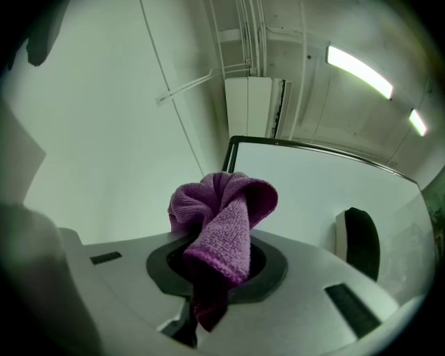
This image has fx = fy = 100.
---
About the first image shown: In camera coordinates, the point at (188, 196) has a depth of nine centimetres.
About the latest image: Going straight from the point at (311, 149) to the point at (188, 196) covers twenty-five centimetres.
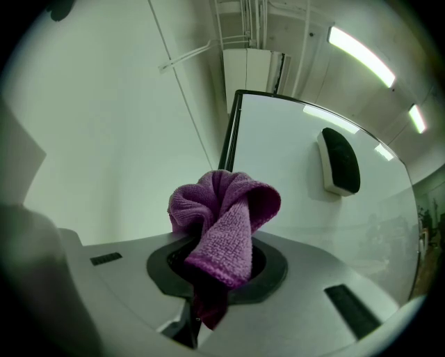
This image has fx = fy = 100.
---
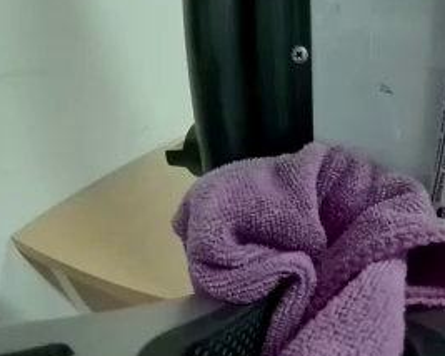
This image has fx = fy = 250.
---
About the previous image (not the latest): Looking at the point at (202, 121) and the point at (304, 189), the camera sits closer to the point at (304, 189).
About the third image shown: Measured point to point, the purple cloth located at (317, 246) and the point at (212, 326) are four centimetres apart.
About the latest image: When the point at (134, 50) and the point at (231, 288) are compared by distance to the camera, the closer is the point at (231, 288).
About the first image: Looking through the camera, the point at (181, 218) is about eight centimetres away.
